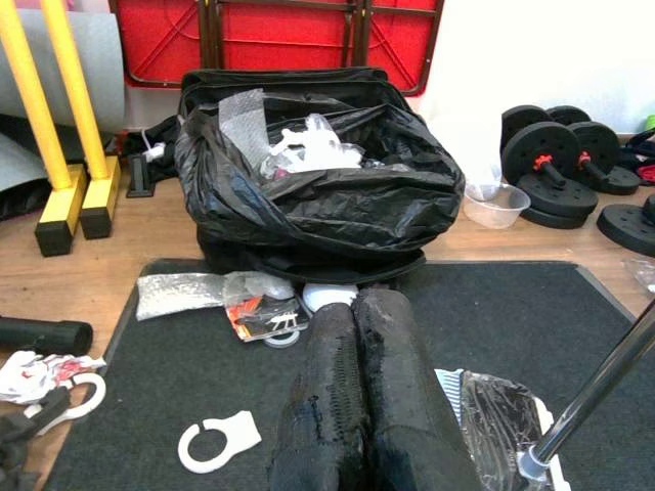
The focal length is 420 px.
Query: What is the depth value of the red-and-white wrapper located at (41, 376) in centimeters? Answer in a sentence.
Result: Its depth is about 54.4 cm.
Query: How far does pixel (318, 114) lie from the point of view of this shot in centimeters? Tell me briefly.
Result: 87.9 cm.
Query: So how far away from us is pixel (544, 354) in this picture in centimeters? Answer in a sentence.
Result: It's 69.4 cm away.
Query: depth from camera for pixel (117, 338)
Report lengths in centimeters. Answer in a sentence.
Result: It's about 64.9 cm away.
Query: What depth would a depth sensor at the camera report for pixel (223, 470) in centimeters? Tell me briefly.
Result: Looks like 49.3 cm.
